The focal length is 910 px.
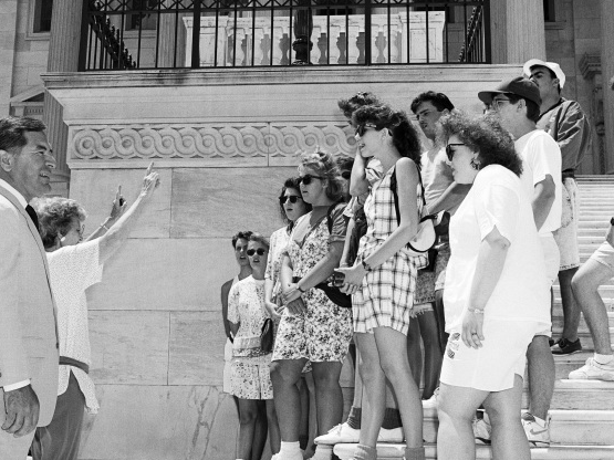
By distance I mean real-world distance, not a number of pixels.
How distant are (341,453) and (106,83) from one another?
16.0 feet

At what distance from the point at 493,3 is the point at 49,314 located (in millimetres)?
23625

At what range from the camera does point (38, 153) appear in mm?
4337

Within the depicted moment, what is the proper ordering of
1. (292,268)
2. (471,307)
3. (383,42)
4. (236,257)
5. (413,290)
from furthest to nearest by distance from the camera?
(383,42) > (236,257) > (292,268) > (413,290) > (471,307)

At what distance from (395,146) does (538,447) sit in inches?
79.9

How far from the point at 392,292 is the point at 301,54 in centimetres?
441

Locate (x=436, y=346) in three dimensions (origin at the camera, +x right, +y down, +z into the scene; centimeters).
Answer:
(91, 82, 639)

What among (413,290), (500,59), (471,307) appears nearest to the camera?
(471,307)

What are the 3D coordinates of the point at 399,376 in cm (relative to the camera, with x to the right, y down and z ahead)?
(52, 82, 505)

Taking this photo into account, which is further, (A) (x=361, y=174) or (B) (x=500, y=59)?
(B) (x=500, y=59)

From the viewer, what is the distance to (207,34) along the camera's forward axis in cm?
1152

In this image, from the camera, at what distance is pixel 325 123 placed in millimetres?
8906

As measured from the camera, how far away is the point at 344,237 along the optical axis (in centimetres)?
619

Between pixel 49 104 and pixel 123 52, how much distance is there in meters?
14.8

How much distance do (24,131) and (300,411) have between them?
12.3 ft

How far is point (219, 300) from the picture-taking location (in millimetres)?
8583

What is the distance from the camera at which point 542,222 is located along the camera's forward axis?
574 cm

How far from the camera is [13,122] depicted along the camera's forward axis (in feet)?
14.1

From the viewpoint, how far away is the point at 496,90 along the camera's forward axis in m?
5.66

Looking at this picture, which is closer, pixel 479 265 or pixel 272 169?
pixel 479 265

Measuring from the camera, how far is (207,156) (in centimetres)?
884

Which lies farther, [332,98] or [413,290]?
[332,98]

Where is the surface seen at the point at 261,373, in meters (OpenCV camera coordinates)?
(-0.39, 1.23, 7.79)
